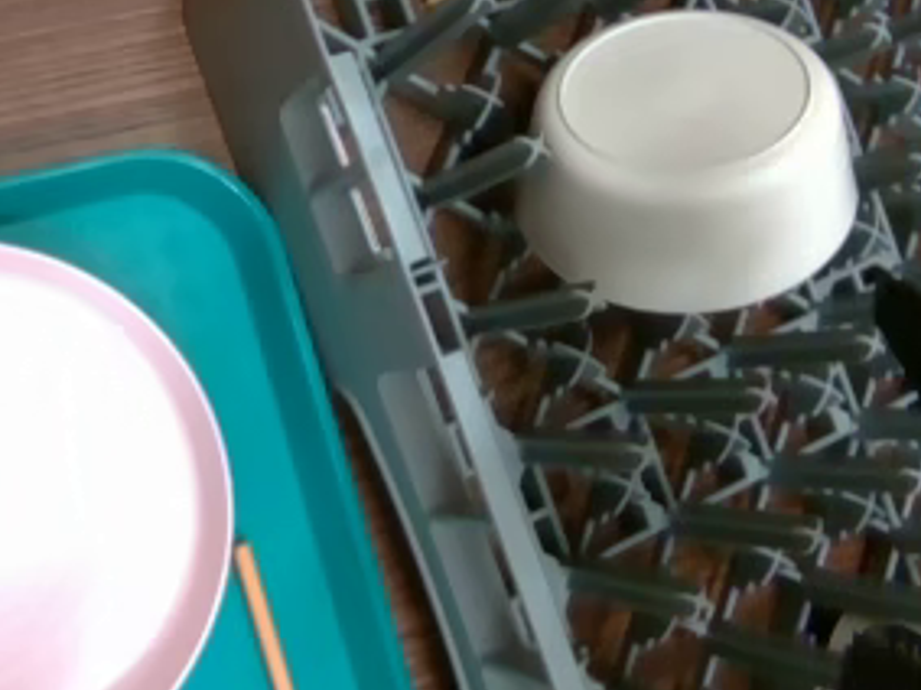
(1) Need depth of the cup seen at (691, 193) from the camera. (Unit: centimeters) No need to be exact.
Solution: 35 centimeters
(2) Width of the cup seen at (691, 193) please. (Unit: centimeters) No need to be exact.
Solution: 10 centimeters
